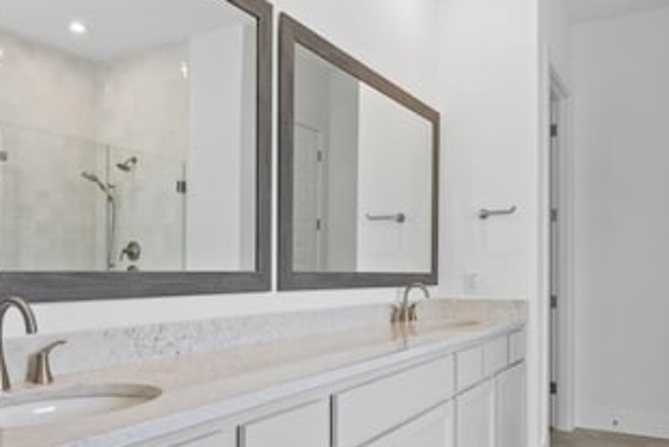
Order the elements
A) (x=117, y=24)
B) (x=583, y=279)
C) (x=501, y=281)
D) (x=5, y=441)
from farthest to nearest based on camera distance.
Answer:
1. (x=583, y=279)
2. (x=501, y=281)
3. (x=117, y=24)
4. (x=5, y=441)

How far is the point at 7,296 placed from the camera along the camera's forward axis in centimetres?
137

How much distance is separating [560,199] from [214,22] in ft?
10.1

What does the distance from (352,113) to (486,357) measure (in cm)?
123

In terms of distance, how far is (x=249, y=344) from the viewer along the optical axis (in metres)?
2.02

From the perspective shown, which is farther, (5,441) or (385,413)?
(385,413)

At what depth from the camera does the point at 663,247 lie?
415 centimetres

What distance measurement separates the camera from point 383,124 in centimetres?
304

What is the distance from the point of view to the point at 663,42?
14.0ft

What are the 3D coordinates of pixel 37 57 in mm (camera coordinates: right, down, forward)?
(-694, -382, 1505)

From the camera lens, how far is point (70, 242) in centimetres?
154

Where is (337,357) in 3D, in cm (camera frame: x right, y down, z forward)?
(1, 39, 174)

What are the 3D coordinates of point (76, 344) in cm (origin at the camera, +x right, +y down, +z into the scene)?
(-62, 30, 149)

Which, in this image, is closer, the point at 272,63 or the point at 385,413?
the point at 385,413

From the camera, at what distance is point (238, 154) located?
207 centimetres

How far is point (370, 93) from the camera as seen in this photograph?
9.58 feet

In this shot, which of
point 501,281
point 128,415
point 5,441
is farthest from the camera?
point 501,281

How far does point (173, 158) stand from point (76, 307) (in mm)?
526

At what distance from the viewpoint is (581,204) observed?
448 cm

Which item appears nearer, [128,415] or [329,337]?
[128,415]

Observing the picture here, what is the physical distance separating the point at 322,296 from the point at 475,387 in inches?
29.7

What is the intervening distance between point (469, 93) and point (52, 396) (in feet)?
9.54

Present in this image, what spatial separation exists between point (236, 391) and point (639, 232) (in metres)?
3.83
